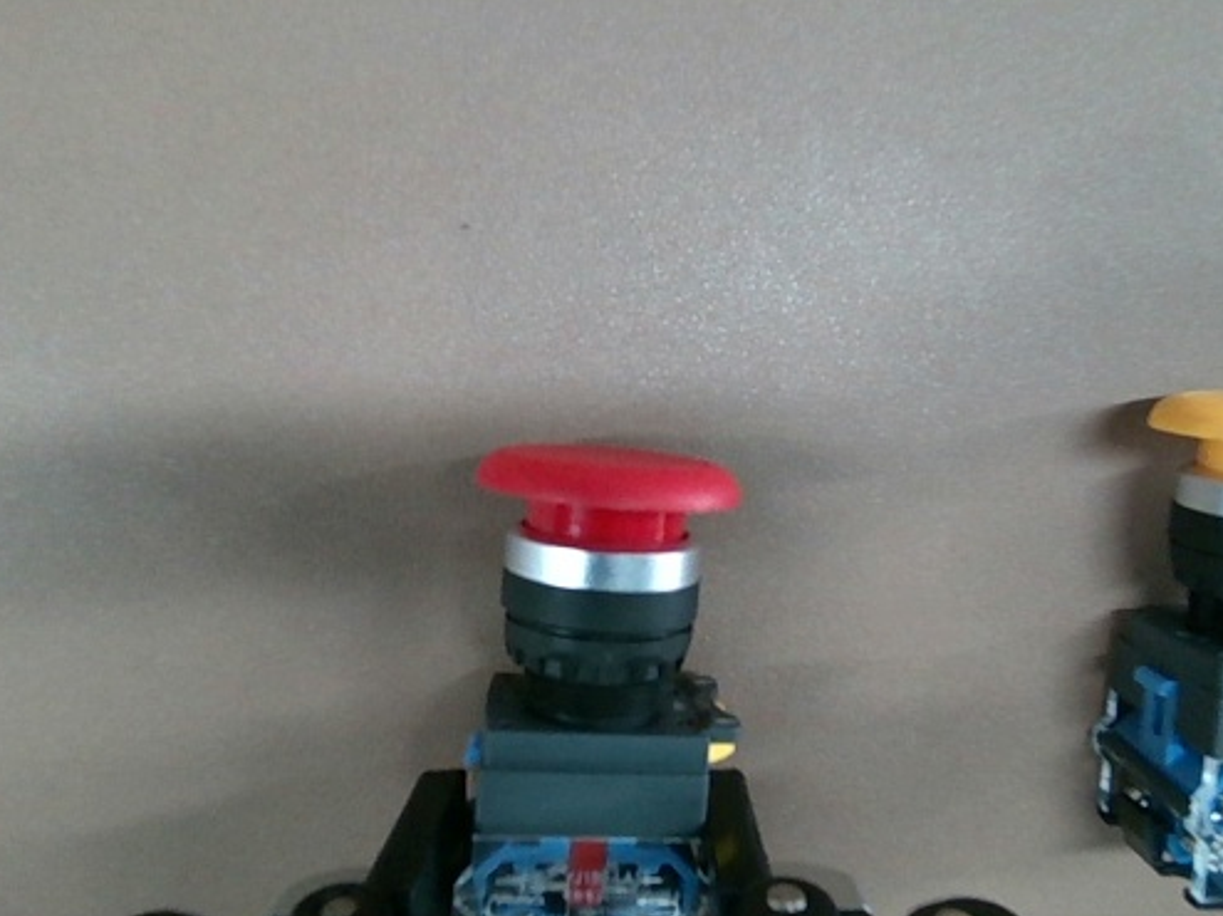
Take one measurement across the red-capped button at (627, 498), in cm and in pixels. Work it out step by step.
Actual size ≈ 3.2 cm
Edges: (505, 495), (735, 502)
Size in pixels = √((735 - 505)² + (502 - 495)²) = 230 px
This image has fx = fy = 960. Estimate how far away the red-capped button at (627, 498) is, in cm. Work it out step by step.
Distance from the camera = focal length × actual size / size in pixels = 960 × 3.2 / 230 = 13.4 cm
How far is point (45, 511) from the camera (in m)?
0.15
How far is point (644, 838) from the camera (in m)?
0.14
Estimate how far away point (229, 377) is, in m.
0.15
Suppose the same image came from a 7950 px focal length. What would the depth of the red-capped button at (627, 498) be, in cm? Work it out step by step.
Distance from the camera = focal length × actual size / size in pixels = 7950 × 3.2 / 230 = 110.6 cm
